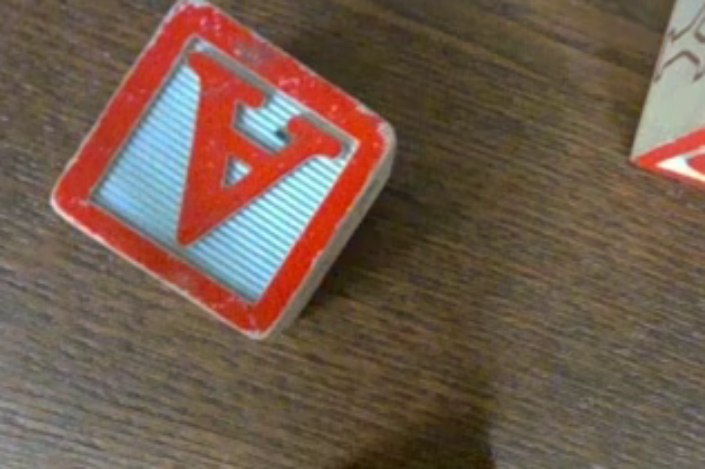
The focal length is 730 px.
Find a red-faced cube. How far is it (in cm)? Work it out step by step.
Position in the image: (230, 166)
Edges: (159, 275), (299, 63)
Span in pixels = sqrt((299 - 159)^2 + (275 - 63)^2) = 254 px
Actual span ≈ 3.0 cm
Depth = focal length * actual span / span in pixels = 730 * 3.0 / 254 = 8.6 cm
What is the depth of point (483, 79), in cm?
12.0
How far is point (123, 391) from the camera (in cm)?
11.6
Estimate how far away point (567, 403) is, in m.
0.122
